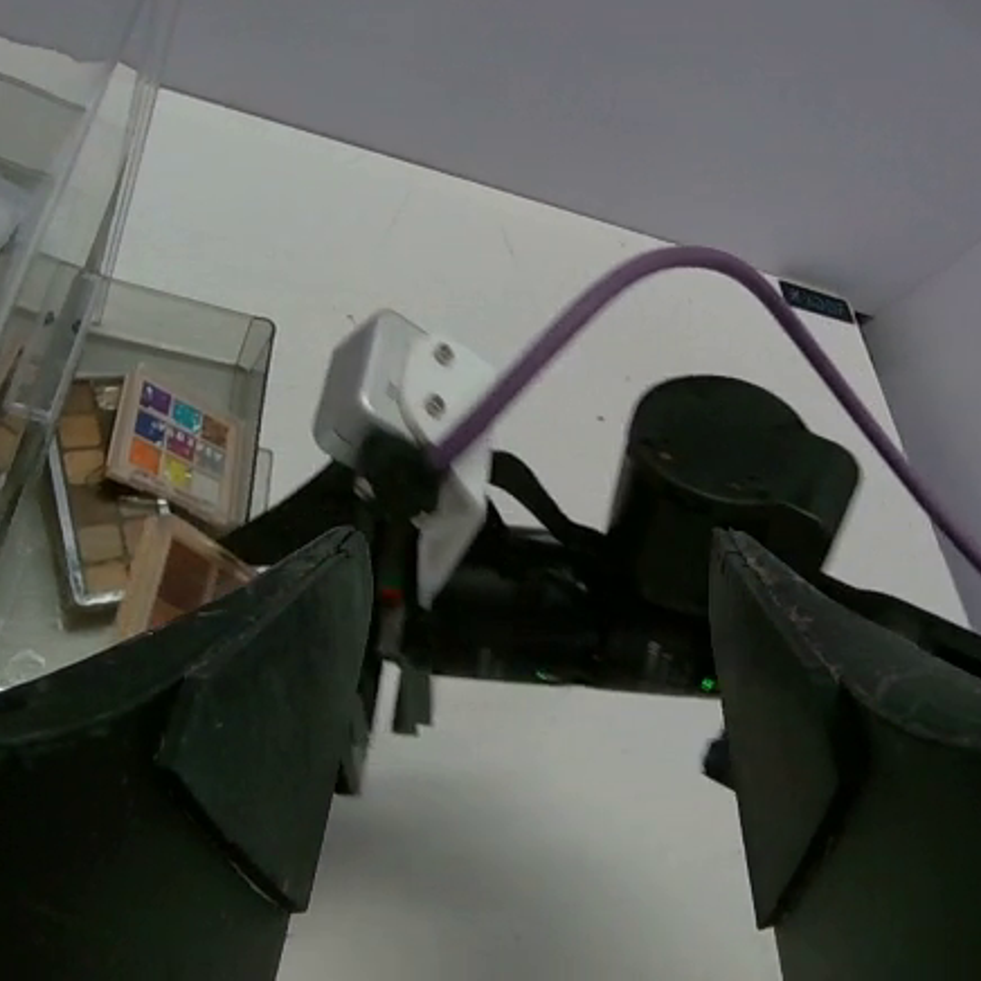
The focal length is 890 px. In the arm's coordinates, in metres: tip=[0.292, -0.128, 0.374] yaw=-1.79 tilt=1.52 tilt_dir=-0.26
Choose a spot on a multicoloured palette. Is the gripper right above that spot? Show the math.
Multicoloured palette: at (172, 446)
Where the gripper would land: (126, 874)
Gap right in the image ~ -0.039 m (as if seen from straight overhead; perspective puts the point's pixel right of the landing spot)
Gap up in the image ~ 0.199 m
Image right, in the arm's axes = (cos(yaw), sin(yaw)) = (cos(-1.79), sin(-1.79)) = (-0.217, -0.976)
Image up, in the arm's axes = (-sin(yaw), cos(yaw)) = (0.976, -0.217)
Move = gap right * image right + gap up * image up = -0.039 * (-0.217, -0.976) + 0.199 * (0.976, -0.217) = (0.203, -0.005) m
Goal = tip + move = (0.292, -0.128) + (0.203, -0.005) = (0.495, -0.133) m
Distance to move = sqrt(0.203**2 + (-0.005)**2) = 0.203 m
Lined up (within 0.02 m)? 0.203 >= 0.02, so no
